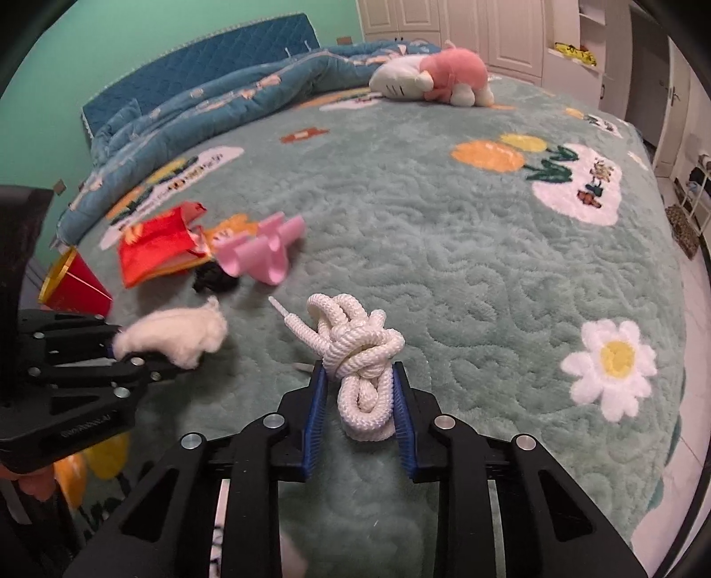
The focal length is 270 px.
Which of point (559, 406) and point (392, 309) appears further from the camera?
point (392, 309)

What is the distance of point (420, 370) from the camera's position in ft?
0.435

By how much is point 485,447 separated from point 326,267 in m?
0.153

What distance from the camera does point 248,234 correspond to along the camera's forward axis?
178 mm

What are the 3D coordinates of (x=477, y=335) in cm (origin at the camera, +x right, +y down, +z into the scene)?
(6.5, 1.8, 13.6)

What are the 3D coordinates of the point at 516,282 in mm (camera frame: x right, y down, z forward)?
(100, -12, 149)

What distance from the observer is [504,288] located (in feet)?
0.486

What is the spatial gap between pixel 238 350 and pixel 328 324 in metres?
0.071

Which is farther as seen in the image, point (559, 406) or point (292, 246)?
point (292, 246)

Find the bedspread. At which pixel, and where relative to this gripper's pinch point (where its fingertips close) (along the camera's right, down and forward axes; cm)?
(467,276), offset (6.8, -5.2, 3.0)

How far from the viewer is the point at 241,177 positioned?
0.335 metres

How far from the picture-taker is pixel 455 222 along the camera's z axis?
0.193m

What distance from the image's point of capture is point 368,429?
0.095m

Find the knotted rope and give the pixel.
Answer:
[362, 360]

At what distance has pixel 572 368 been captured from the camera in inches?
4.29

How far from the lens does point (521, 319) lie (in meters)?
0.134

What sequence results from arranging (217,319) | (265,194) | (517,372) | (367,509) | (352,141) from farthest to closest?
1. (352,141)
2. (265,194)
3. (217,319)
4. (517,372)
5. (367,509)

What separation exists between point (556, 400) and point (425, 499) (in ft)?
0.261

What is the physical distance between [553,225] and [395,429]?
0.649ft
